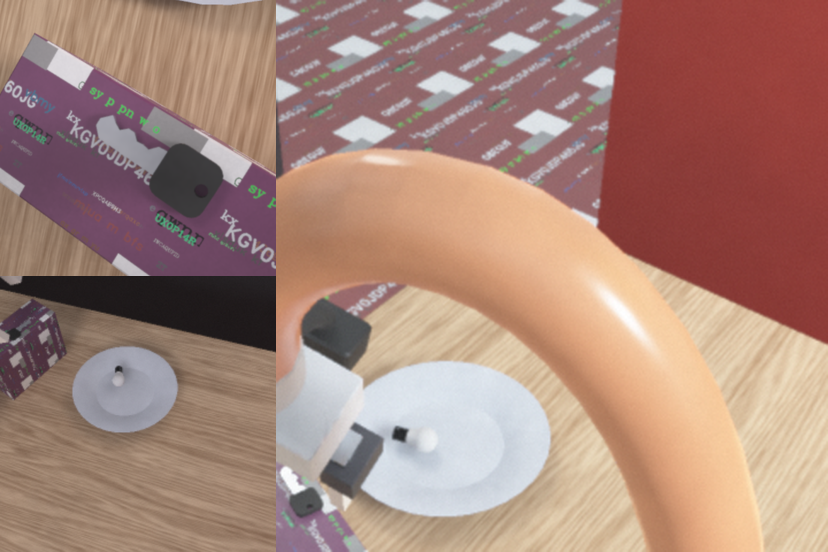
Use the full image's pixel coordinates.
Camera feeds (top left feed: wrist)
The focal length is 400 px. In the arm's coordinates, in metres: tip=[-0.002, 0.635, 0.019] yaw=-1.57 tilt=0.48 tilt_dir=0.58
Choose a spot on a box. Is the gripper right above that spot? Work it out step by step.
Box: pixel (116, 192)
Spot straight below the gripper: (135, 173)
Gap right in the image ~ -0.006 m
Gap up in the image ~ -0.006 m
Image right, in the arm's axes = (cos(yaw), sin(yaw)) = (cos(-1.57), sin(-1.57)) = (0.001, -1.000)
Image up, in the arm's axes = (-sin(yaw), cos(yaw)) = (1.000, 0.001)
Move = gap right * image right + gap up * image up = -0.006 * (0.001, -1.000) + (-0.006) * (1.000, 0.001) = (-0.006, 0.006) m
New position = tip + move = (-0.002, 0.635) + (-0.006, 0.006) = (-0.008, 0.641) m
Distance to move = sqrt((-0.006)**2 + 0.006**2) = 0.008 m
Lined up (within 0.02 m)? 0.008 < 0.02, so yes
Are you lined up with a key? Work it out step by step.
Key: pixel (167, 168)
Spot straight below the gripper: (135, 173)
Gap right in the image ~ 0.011 m
Gap up in the image ~ 0.002 m
Image right, in the arm's axes = (cos(yaw), sin(yaw)) = (cos(-1.57), sin(-1.57)) = (0.001, -1.000)
Image up, in the arm's axes = (-sin(yaw), cos(yaw)) = (1.000, 0.001)
Move = gap right * image right + gap up * image up = 0.011 * (0.001, -1.000) + 0.002 * (1.000, 0.001) = (0.002, -0.011) m
New position = tip + move = (-0.002, 0.635) + (0.002, -0.011) = (0.000, 0.624) m
Distance to move = sqrt(0.002**2 + (-0.011)**2) = 0.011 m
Lined up (within 0.02 m)? 0.011 < 0.02, so yes
